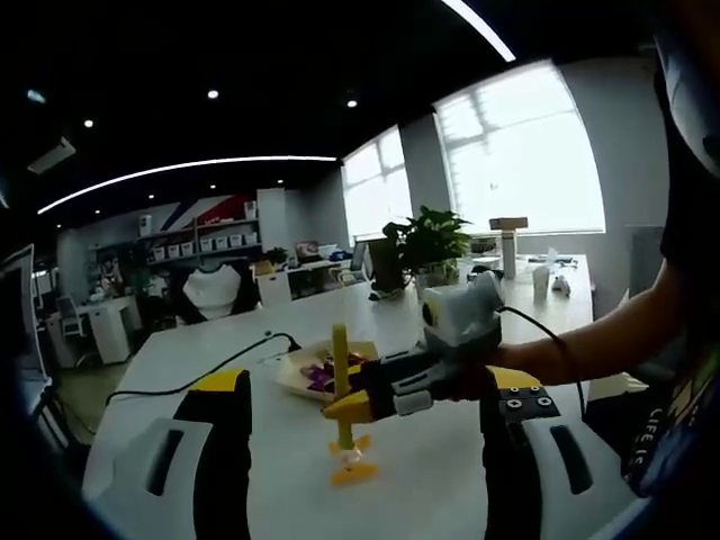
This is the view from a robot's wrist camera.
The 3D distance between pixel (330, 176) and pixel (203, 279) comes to 14 feet.
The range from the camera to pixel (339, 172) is 14 feet.
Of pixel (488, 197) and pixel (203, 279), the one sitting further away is pixel (488, 197).
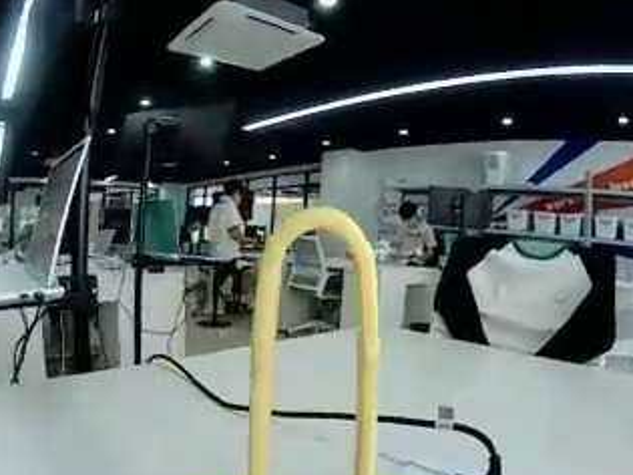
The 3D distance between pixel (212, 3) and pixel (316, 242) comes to 7 feet.
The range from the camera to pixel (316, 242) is 12 feet.
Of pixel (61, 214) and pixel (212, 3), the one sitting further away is pixel (212, 3).
